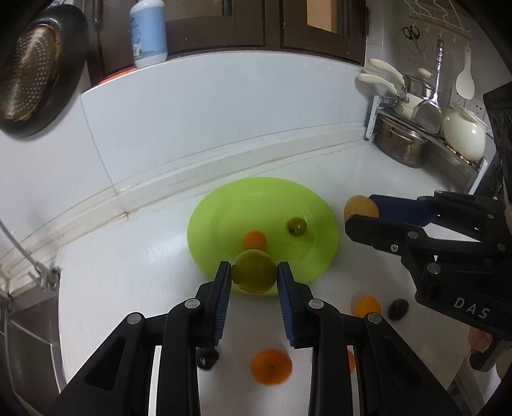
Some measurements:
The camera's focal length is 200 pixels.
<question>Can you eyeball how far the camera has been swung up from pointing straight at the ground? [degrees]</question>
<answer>47</answer>
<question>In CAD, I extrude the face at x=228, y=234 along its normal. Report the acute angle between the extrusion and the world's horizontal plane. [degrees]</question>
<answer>87</answer>
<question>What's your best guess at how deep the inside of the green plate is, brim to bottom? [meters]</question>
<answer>0.015</answer>
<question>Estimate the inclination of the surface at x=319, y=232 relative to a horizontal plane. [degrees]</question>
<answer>18</answer>
